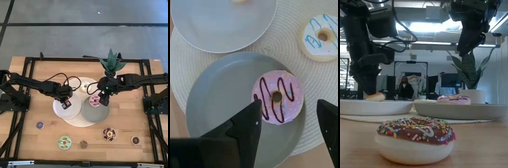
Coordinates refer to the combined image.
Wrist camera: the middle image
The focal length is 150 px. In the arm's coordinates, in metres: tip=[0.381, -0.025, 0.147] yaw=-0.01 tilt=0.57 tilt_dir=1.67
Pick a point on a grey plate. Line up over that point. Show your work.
Grey plate: pixel (215, 102)
Spot straight below the gripper: (289, 111)
Offset right in the picture ≈ -0.123 m
Offset up in the picture ≈ 0.016 m
Picture right, in the arm's axes = (cos(yaw), sin(yaw)) = (cos(-0.01), sin(-0.01)) = (1.000, -0.010)
Picture up, in the arm's axes = (-sin(yaw), cos(yaw)) = (0.010, 1.000)
Move = offset right × picture right + offset up × picture up = -0.123 × (1.000, -0.010) + 0.016 × (0.010, 1.000) = (-0.123, 0.017) m
Goal = tip + move = (0.381, -0.025) + (-0.123, 0.017) = (0.258, -0.008) m
Distance to move = √((-0.123)² + 0.017²) = 0.124 m
Lined up already (within 0.02 m)? 0.124 ≥ 0.02, so no
